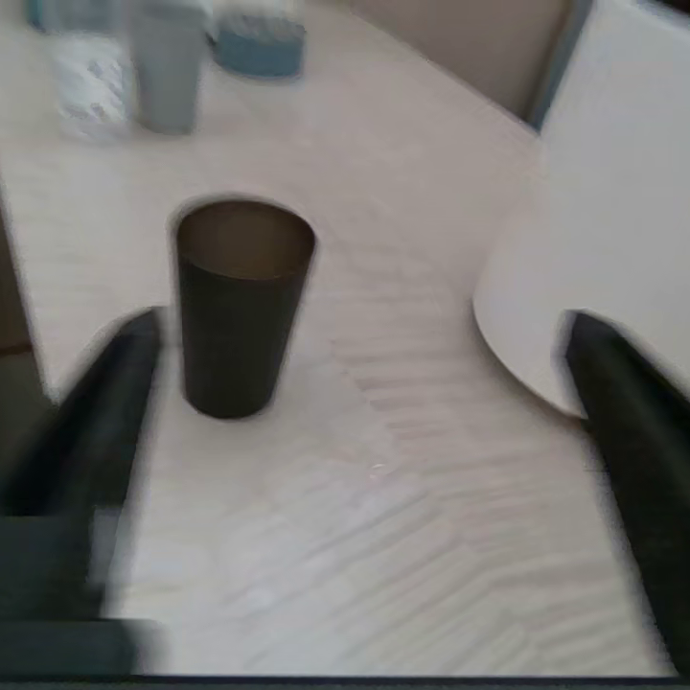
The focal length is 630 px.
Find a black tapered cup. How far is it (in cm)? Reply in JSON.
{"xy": [247, 242], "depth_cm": 35.0}
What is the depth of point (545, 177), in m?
0.38
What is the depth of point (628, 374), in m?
0.11
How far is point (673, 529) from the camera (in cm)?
8.9
